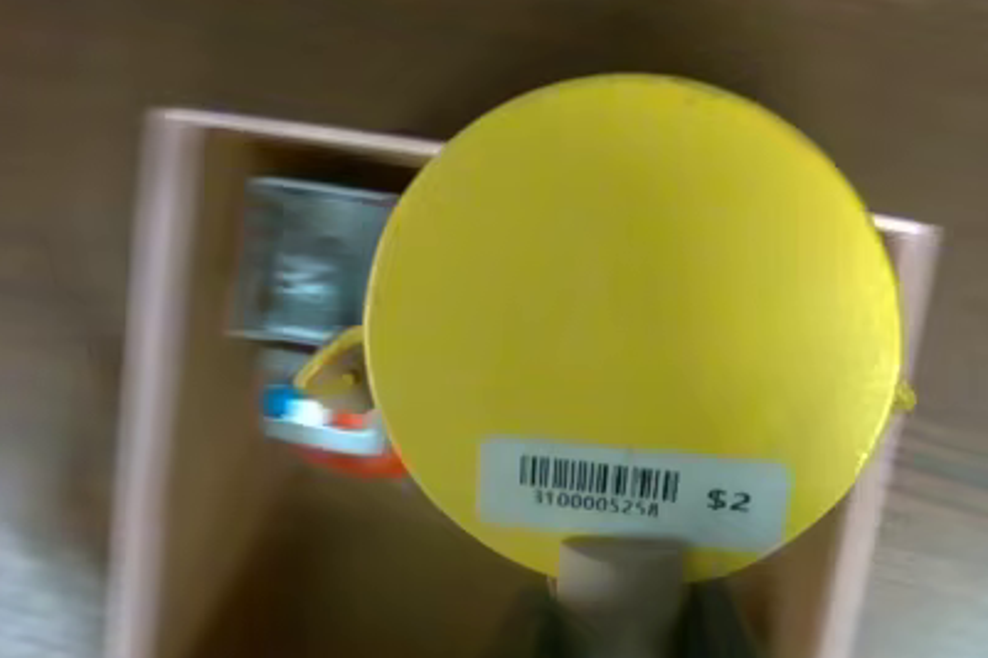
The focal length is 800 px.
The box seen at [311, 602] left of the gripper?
yes
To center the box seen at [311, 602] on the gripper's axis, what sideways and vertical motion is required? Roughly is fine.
11 cm left; 15 cm down.
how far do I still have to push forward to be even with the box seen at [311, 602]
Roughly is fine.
Approximately 17 cm.
